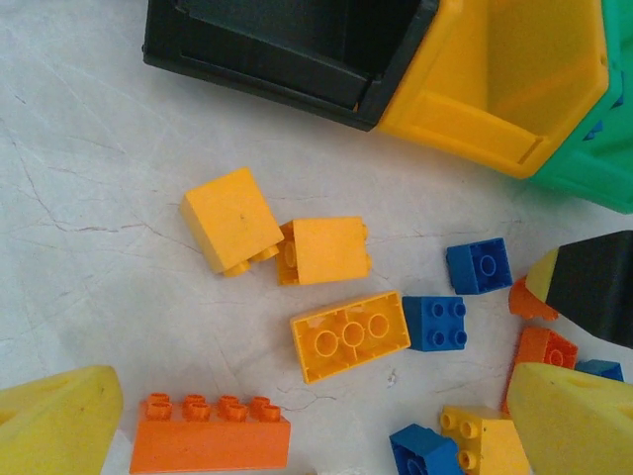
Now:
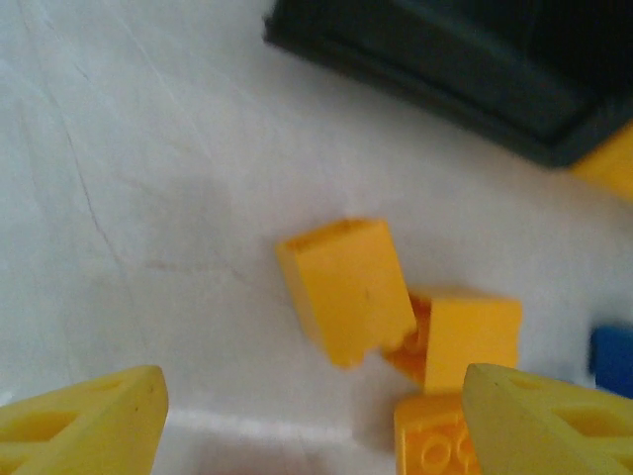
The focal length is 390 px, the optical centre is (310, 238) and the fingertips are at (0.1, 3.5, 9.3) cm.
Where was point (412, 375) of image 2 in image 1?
[293, 281]
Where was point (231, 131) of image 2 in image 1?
[136, 130]
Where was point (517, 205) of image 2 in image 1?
[362, 165]
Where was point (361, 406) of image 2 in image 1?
[268, 325]
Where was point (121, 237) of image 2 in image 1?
[60, 210]
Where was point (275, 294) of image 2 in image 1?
[187, 243]
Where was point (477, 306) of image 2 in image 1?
[327, 221]
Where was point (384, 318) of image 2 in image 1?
[258, 233]
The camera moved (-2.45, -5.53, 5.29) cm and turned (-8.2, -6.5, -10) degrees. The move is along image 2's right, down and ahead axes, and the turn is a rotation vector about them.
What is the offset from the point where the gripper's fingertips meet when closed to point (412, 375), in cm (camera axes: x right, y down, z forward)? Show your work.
In image 1: (293, 281)
Lens distortion: small
With the camera's turn undone = (293, 281) rotated by (8.2, 6.5, 10) degrees = (335, 226)
Parallax in y = 226 − 375 = -149 px
Pixels from centre = 226 − 238 = -12 px
Depth = (focal length × move down − pixels from centre × move ahead) ÷ parallax = (390 × (-5.53) − (-12) × 5.29) ÷ (-149) = (-2156.7 − (-63.48)) ÷ (-149) = -2093.22 ÷ (-149) = 14.0 cm
Right of the camera = (x − centre x) × depth ÷ focal length = (412 − 310) × 14.0 ÷ 390 = 3.7 cm
Down from the camera = (y − centre y) × depth ÷ focal length = (375 − 238) × 14.0 ÷ 390 = 4.9 cm
From the fingertips = (right, down, depth) − fingertips = (3.7, 4.9, 14.0) − (0.1, 3.5, 9.3) = (3.6, 1.4, 4.7) cm
Is that point where the fingertips would close? no
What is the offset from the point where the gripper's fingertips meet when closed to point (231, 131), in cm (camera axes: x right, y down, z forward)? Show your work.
In image 1: (136, 130)
Lens distortion: small
With the camera's turn undone = (136, 130) rotated by (8.2, 6.5, 10) degrees = (205, 47)
Parallax in y = 47 − 131 = -84 px
Pixels from centre = 47 − 238 = -191 px
Depth = (focal length × move down − pixels from centre × move ahead) ÷ parallax = (390 × (-5.53) − (-191) × 5.29) ÷ (-84) = (-2156.7 − (-1010.39)) ÷ (-84) = -1146.31 ÷ (-84) = 13.6 cm
Right of the camera = (x − centre x) × depth ÷ focal length = (231 − 310) × 13.6 ÷ 390 = -2.8 cm
Down from the camera = (y − centre y) × depth ÷ focal length = (131 − 238) × 13.6 ÷ 390 = -3.7 cm
From the fingertips = (right, down, depth) − fingertips = (-2.8, -3.7, 13.6) − (0.1, 3.5, 9.3) = (-2.9, -7.2, 4.3) cm
Is that point where the fingertips would close? no
